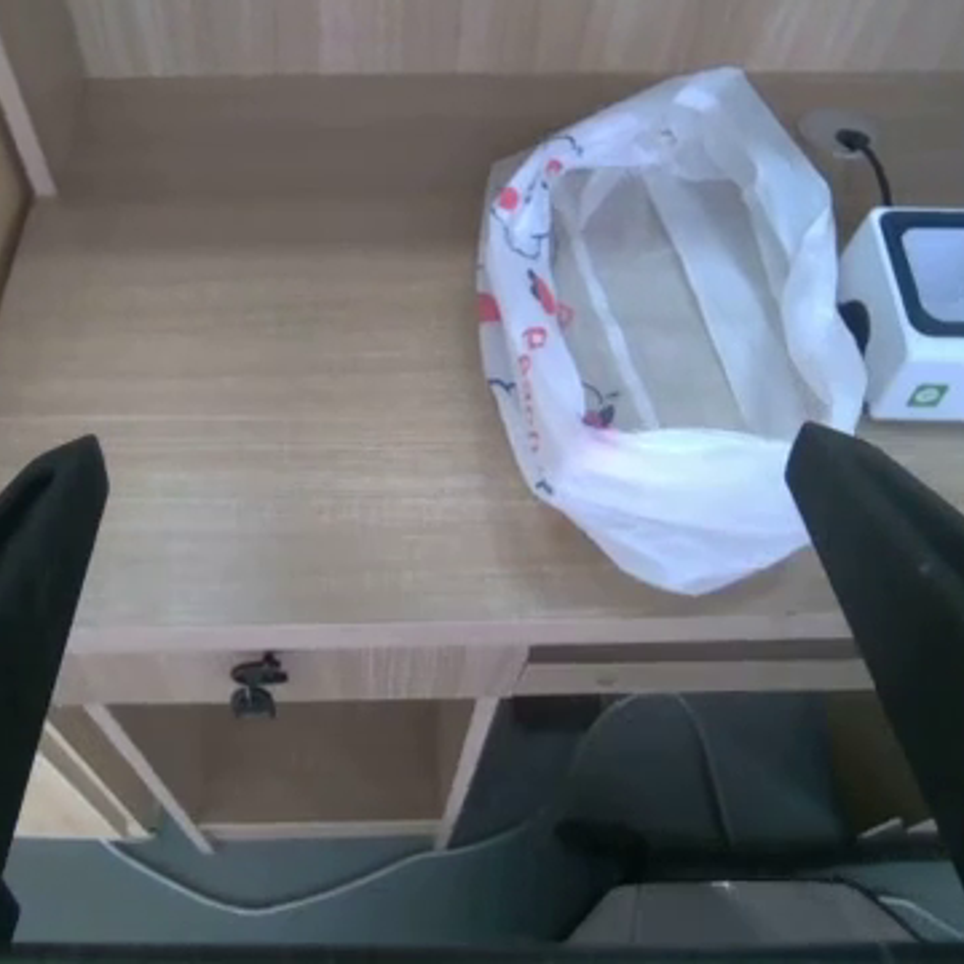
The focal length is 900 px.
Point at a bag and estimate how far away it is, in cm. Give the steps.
Position in the image: (657, 322)
Opposite edges: (485, 376), (839, 305)
Span in pixels = sqrt((839 - 485)^2 + (376 - 305)^2) = 361 px
Actual span ≈ 20.6 cm
Depth = focal length * actual span / span in pixels = 900 * 20.6 / 361 = 51.4 cm
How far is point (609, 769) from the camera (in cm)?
111.2
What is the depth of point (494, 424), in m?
0.512
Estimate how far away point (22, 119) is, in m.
0.570
